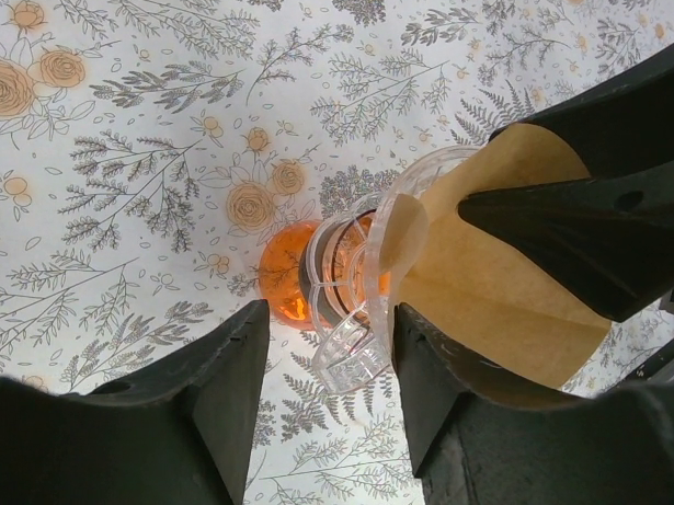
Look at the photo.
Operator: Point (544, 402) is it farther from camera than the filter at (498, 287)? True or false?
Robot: false
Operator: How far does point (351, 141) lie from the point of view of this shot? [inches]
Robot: 15.2 inches
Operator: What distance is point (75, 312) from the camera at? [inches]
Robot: 11.4 inches
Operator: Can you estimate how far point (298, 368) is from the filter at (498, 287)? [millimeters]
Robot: 206 millimeters
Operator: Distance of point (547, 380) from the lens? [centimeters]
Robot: 17.4 centimeters
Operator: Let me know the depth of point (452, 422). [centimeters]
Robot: 7.5 centimeters
